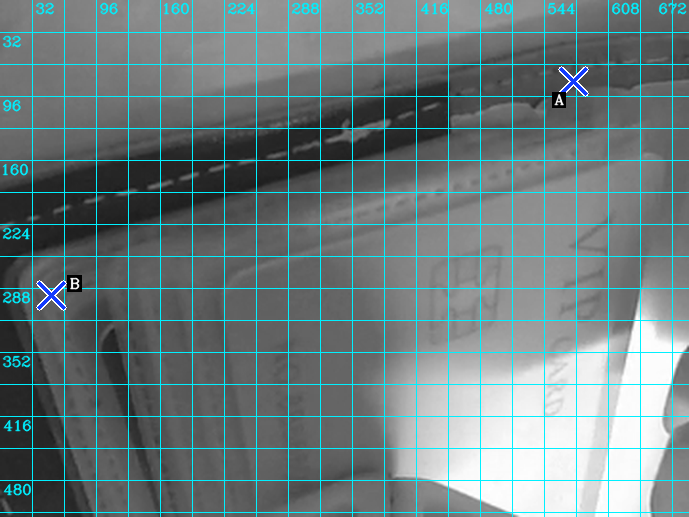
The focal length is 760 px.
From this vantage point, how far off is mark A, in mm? 85 mm.
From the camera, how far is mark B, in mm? 67 mm.
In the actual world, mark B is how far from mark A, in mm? 60 mm.
